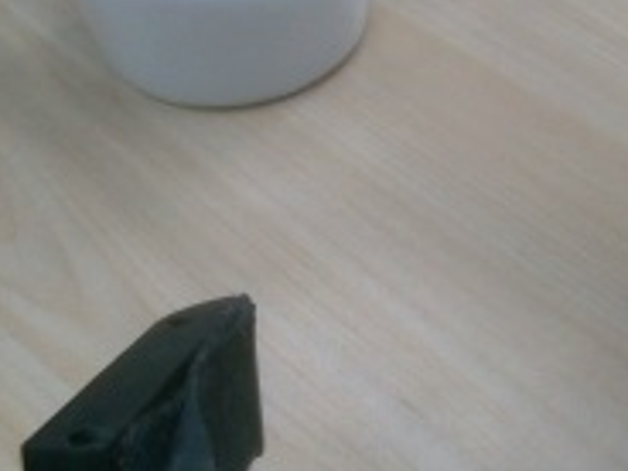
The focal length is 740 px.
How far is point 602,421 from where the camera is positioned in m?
0.145

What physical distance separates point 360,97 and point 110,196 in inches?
2.83

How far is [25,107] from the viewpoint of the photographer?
0.760 feet

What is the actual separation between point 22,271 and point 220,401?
127 mm

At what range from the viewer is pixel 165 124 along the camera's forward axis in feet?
0.722

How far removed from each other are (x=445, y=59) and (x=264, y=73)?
0.178 feet

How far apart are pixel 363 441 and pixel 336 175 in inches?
2.95

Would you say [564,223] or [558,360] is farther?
[564,223]

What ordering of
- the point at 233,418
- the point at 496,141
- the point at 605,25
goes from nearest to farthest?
the point at 233,418
the point at 496,141
the point at 605,25

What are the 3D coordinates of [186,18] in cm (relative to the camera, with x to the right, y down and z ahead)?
(-3.0, -5.3, 19.6)

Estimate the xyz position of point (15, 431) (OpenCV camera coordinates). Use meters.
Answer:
(-0.061, 0.041, 0.166)

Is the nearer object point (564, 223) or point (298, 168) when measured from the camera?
point (564, 223)

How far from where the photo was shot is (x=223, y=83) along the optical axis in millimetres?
212

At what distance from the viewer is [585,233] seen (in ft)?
0.578

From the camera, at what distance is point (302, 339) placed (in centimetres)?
17.0

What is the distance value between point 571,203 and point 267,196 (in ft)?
0.256

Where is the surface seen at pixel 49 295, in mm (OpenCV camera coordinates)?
(-60, 14, 188)

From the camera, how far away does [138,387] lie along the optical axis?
72 mm

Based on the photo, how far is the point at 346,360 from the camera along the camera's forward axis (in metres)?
0.164

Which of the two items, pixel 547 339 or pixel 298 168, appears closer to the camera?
pixel 547 339

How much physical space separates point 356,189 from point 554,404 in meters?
0.077

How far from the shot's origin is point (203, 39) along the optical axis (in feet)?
0.658

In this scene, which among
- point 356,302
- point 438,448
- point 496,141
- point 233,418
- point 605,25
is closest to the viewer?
point 233,418
